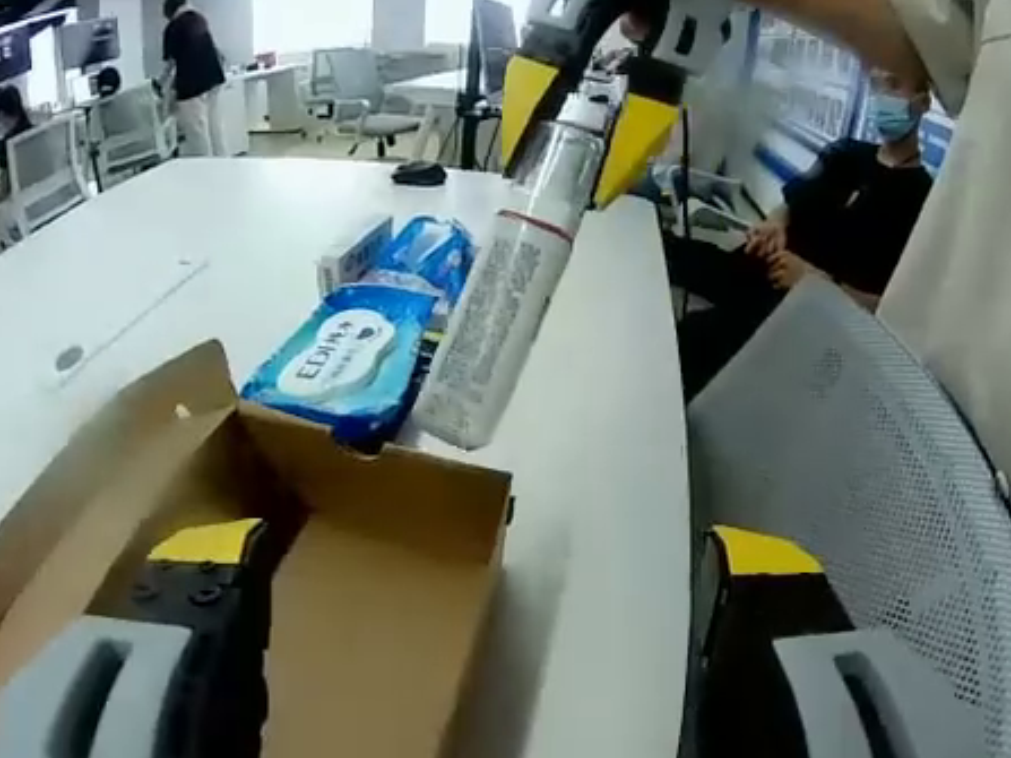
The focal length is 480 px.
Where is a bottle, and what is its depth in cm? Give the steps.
Position in the image: (507, 299)
Endpoints: (444, 442), (580, 128)
Apparent size = √((580 − 444)² + (442 − 128)²) = 342 px
Real size ≈ 12.1 cm
Distance from the camera = focal length × real size ÷ apparent size = 480 × 12.1 ÷ 342 = 17.0 cm
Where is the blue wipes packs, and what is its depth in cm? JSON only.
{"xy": [342, 356], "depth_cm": 34.1}
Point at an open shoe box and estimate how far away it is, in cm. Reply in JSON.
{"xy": [365, 607], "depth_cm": 22.2}
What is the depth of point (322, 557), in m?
0.246
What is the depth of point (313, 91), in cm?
388.5
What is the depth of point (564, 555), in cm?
26.2
